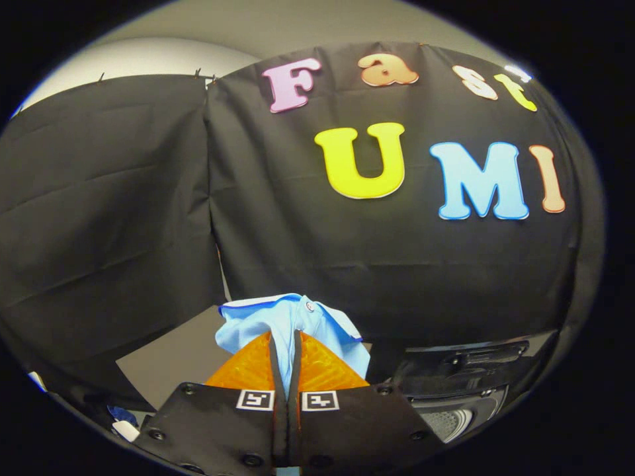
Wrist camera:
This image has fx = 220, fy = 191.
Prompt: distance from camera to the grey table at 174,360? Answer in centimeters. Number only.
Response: 32.9

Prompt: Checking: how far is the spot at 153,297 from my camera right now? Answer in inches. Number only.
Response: 24.4

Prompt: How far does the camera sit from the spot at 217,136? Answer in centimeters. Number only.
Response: 75.0

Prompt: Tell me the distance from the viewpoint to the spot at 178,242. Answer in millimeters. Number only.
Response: 708

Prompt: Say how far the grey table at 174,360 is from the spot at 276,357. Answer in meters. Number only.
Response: 0.447

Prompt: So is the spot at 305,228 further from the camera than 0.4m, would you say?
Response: Yep

